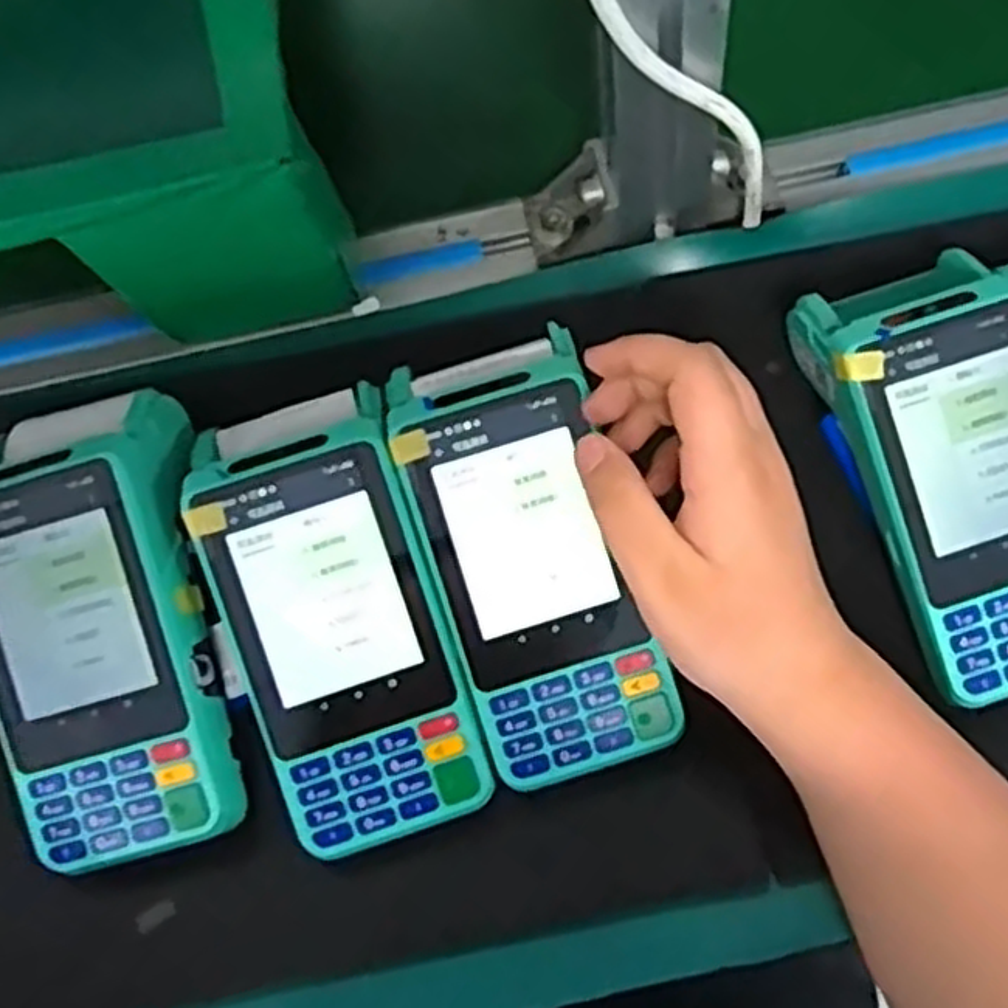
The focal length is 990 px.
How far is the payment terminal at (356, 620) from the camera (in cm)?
36.7
